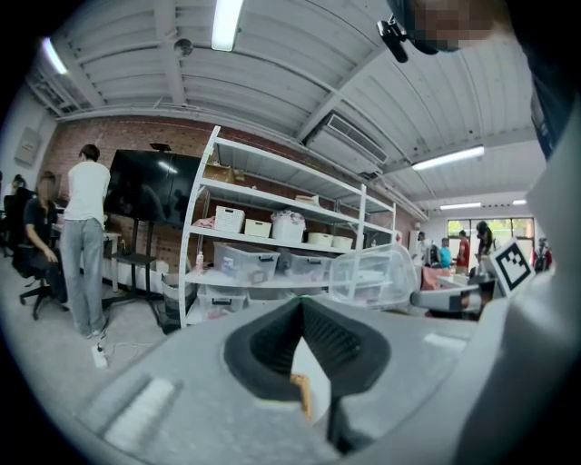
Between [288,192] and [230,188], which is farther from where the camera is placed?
[288,192]

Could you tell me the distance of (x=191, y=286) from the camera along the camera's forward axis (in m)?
1.193

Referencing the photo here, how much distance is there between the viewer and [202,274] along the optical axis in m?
1.058

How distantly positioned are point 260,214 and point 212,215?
61.8 cm

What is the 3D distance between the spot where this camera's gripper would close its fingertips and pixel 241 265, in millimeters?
1073

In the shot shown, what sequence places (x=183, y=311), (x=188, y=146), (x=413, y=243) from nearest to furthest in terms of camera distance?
(x=183, y=311) < (x=188, y=146) < (x=413, y=243)

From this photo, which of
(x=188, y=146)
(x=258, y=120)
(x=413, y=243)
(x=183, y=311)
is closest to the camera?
(x=183, y=311)

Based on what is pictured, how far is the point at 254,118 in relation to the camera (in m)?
1.769

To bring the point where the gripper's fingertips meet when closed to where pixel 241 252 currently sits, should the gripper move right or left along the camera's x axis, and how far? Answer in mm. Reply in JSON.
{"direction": "left", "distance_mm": 435}

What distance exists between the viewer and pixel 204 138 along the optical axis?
1471 millimetres

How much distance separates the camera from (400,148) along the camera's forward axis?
5.173ft

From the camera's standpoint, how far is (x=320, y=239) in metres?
1.567

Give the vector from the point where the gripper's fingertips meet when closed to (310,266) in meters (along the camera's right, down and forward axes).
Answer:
(0.158, 0.317, 1.314)

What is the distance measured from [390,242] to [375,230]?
1.477ft

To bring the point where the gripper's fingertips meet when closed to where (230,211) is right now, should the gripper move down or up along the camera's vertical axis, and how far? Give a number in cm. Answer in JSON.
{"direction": "up", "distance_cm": 23.8}

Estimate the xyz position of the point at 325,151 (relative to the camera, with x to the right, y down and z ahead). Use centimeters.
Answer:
(47.9, -128.0, 197.4)

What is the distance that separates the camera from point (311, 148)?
196.0 centimetres

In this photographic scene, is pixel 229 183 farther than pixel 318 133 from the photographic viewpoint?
No

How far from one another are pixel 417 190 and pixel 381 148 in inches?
79.79

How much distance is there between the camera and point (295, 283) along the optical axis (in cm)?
136.0

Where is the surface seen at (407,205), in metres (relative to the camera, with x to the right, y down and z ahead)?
(3.162, -0.735, 3.224)

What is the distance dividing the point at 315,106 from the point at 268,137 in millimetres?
804

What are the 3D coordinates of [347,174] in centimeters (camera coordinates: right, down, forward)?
(102.1, -111.9, 249.3)

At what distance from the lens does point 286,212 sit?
1.399 meters

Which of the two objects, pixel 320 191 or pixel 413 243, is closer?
pixel 320 191

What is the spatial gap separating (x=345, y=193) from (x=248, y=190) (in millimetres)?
1405

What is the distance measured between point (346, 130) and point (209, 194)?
1943 millimetres
